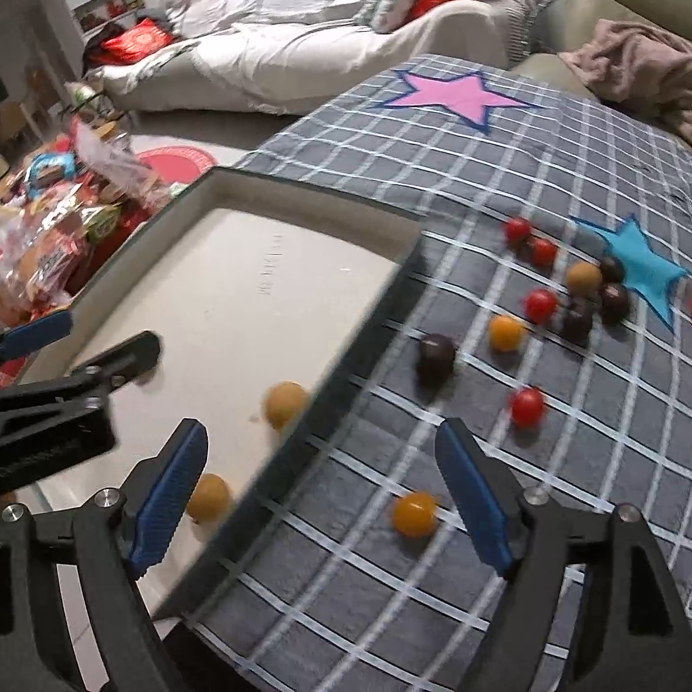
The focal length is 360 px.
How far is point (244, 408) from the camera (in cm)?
20.6
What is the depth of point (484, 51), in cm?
61.9
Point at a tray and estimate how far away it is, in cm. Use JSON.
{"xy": [262, 280], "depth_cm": 25.5}
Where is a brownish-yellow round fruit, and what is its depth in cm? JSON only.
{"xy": [285, 399], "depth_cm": 18.2}
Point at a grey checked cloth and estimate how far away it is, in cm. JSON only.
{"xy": [376, 613], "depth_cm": 13.7}
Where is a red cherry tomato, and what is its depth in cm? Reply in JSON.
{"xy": [526, 402], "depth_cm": 16.4}
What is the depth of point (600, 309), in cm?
19.5
